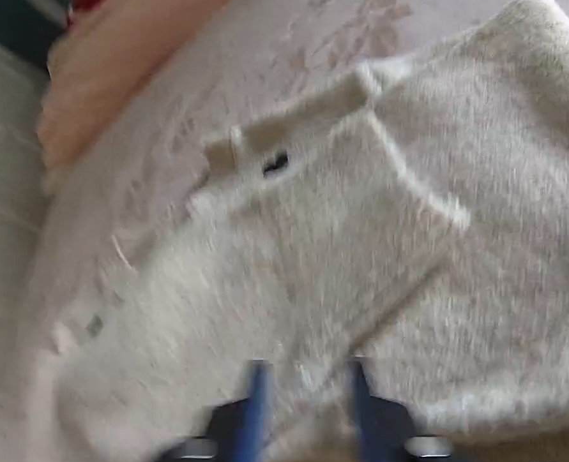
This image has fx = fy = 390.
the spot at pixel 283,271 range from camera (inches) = 7.3
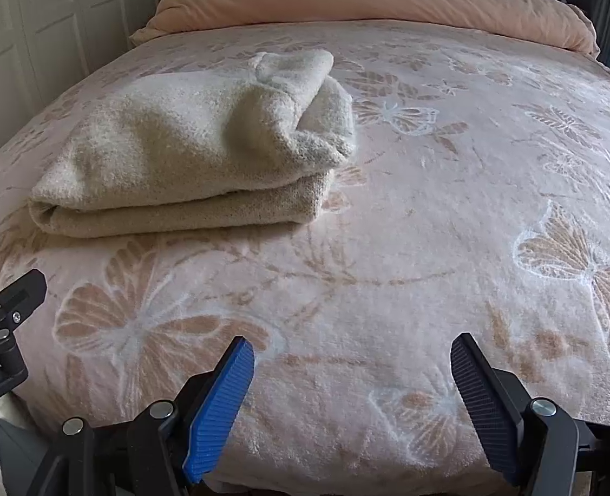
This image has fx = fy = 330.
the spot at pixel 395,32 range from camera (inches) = 29.8
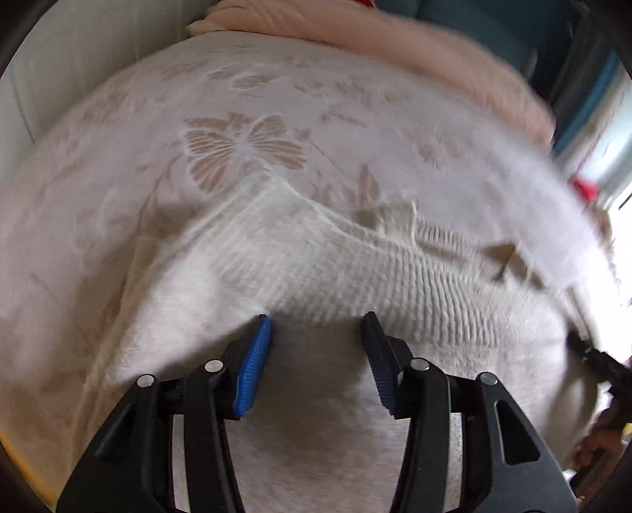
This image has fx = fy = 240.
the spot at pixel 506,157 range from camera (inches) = 15.2
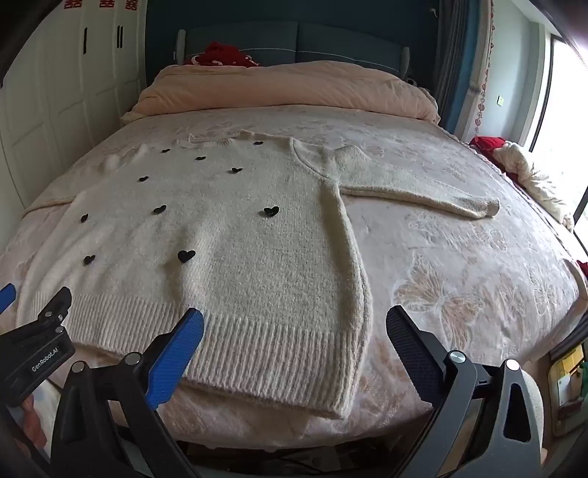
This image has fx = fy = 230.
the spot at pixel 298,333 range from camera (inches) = 7.0
